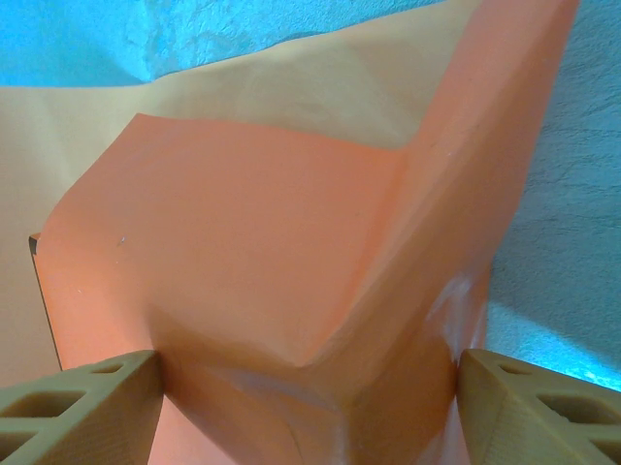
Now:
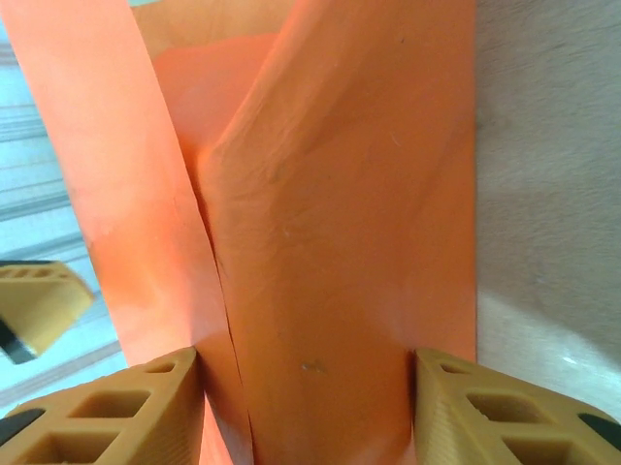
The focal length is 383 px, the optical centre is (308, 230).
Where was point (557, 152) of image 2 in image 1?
[543, 300]
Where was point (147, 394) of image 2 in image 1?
on the gripper
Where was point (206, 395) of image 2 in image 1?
on the gripper
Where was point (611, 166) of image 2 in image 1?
[586, 320]
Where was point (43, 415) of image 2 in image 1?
on the gripper
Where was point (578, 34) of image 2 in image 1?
[566, 216]
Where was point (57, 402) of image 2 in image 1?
on the gripper
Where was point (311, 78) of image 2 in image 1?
[374, 265]
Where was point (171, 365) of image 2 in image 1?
on the gripper
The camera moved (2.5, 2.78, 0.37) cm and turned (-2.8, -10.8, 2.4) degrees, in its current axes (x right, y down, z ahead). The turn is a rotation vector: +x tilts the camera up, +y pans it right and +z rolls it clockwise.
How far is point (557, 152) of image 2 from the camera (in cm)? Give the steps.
In image 1: (543, 300)
Lens distortion: small
Without the rotation = (543, 300) rotated by (2.8, 10.8, -2.4) degrees = (657, 277)
Disparity in y = 277 - 152 = 125 px
Pixels from centre = 277 - 230 = 47 px
Depth = (focal length * move down - pixels from centre * move ahead) / disparity = (383 * 2.78 - 47 * 0.37) / 125 = (1064.74 - 17.39) / 125 = 1047.35 / 125 = 8.4 cm
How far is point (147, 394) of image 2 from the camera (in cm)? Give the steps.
In image 1: it moves with the camera, so can't triangulate
Depth by eye ≈ 7.2 cm
